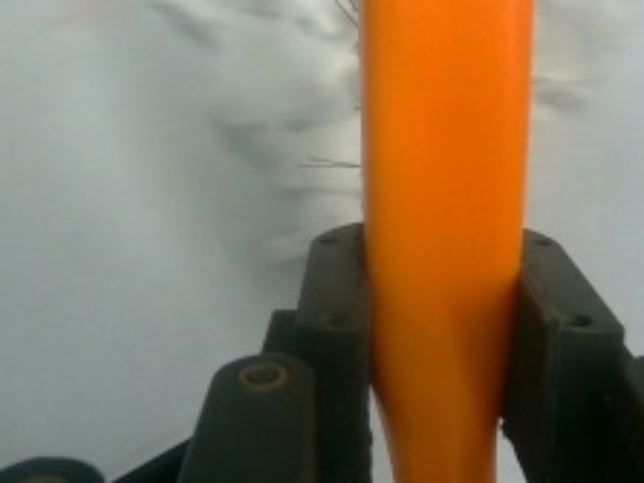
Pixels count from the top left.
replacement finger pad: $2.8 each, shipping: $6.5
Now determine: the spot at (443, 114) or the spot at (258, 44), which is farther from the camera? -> the spot at (258, 44)
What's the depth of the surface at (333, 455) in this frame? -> 3.1 inches
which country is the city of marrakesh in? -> morocco
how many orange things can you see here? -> just one
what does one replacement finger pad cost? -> $2.8
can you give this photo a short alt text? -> a dark robot gripper grasping a smooth orange object in front of a pale, wrinkled background.
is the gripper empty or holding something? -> holding something
